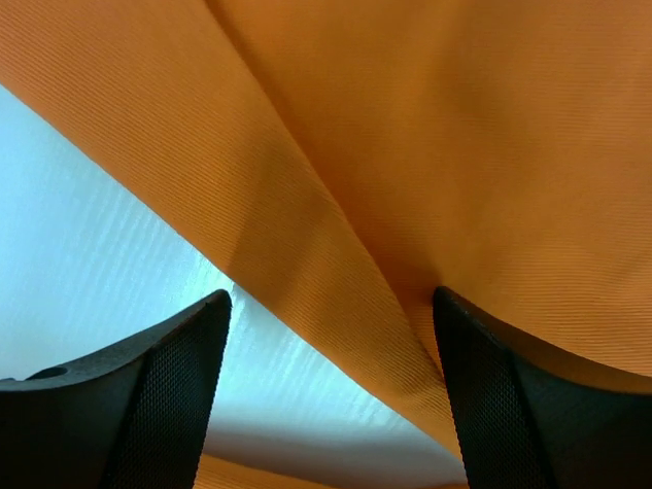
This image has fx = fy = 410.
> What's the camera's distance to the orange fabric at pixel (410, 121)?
0.134 metres
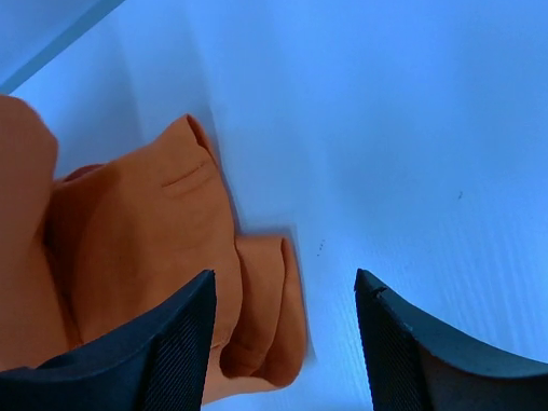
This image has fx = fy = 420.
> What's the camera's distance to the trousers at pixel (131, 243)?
0.387 metres
